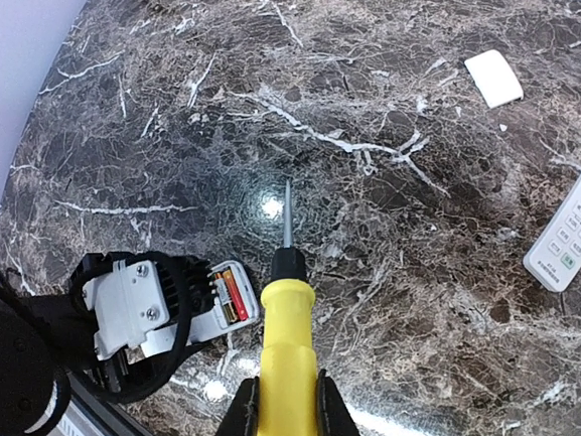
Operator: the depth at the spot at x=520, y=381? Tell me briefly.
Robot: Roughly 18.8 cm from the viewpoint.
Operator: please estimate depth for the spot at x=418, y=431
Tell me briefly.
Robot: Estimated at 20.8 cm.
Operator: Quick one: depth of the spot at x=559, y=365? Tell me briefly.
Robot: Estimated at 17.8 cm.
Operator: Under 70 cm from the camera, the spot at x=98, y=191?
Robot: yes
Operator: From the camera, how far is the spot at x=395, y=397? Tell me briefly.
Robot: Maybe 22.1 cm.
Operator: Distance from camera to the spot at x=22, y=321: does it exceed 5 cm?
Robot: yes
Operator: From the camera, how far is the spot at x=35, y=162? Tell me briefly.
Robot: Its depth is about 48.3 cm.
